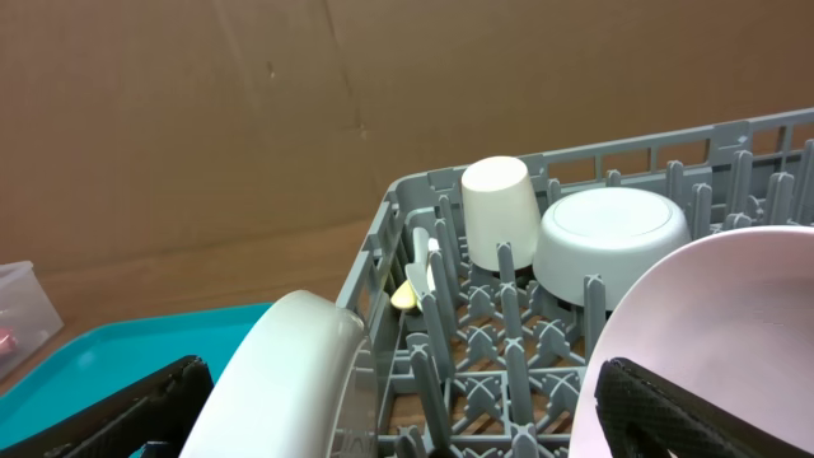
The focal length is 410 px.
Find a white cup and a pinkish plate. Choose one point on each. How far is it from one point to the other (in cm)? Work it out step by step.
White cup: pixel (501, 210), depth ≈ 33.9 cm
Pinkish plate: pixel (710, 323), depth ≈ 14.3 cm
Gap in the image plane ≈ 5.5 cm
Depth gap = 33.9 - 14.3 = 19.6 cm
Straight-line distance = sqrt(gap in the image plane^2 + depth gap^2) = sqrt(5.5^2 + 19.6^2) = 20.4 cm
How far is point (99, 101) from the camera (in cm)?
61.7
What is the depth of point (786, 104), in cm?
52.5
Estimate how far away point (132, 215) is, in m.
0.70
